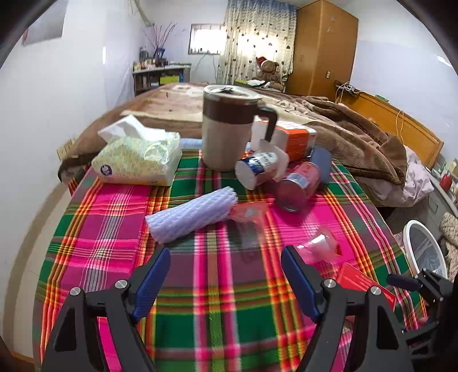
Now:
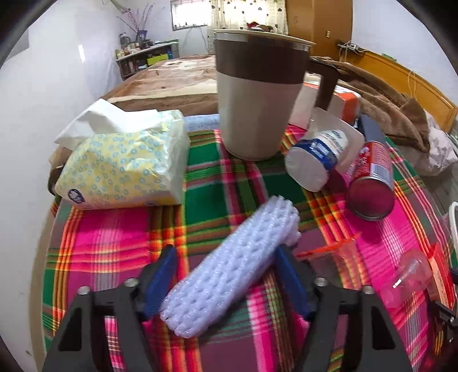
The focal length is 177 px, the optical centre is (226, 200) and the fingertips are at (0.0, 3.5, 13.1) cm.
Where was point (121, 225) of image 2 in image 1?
[131, 192]
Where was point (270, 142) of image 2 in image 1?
[230, 160]
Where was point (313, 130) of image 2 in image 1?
[257, 152]
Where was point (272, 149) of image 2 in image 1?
[231, 164]
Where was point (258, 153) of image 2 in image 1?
[223, 166]
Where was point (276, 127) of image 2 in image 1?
[234, 151]
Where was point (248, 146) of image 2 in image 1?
[217, 162]
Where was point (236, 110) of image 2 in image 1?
[210, 138]
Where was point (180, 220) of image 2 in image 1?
[167, 194]
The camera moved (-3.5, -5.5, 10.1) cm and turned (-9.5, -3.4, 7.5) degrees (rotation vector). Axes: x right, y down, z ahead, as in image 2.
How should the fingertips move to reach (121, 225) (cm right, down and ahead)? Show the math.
In image 1: (131, 192)
Lens distortion: noticeable, but triangulation still works here
Without the rotation = (131, 192) rotated by (9.5, 3.4, -7.5) degrees = (141, 175)
Disparity in y = 175 - 225 = -50 px
Pixels from centre = 175 - 200 = -25 px
Depth = (focal length · move down - pixels from centre · move ahead) / disparity = (177 · (-5.5) - (-25) · 10.1) / (-50) = (-973.5 - (-252.5)) / (-50) = -721 / (-50) = 14.4 cm
Right of the camera ≈ -9.9 cm
Down from the camera ≈ 2.3 cm
Offset = (right, down, depth) - fingertips = (-9.9, 2.3, 14.4) - (0.0, 3.5, 13.1) = (-9.9, -1.2, 1.3) cm
Between the fingers? no
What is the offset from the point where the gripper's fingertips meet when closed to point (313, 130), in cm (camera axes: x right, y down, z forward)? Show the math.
In image 1: (257, 152)
Lens distortion: too large to triangulate
Depth ≈ 14.2 cm
Right of the camera ≈ 8.2 cm
Down from the camera ≈ -6.6 cm
Offset = (right, down, depth) - fingertips = (8.2, -6.6, 14.2) - (0.0, 3.5, 13.1) = (8.2, -10.1, 1.1) cm
Between the fingers? no
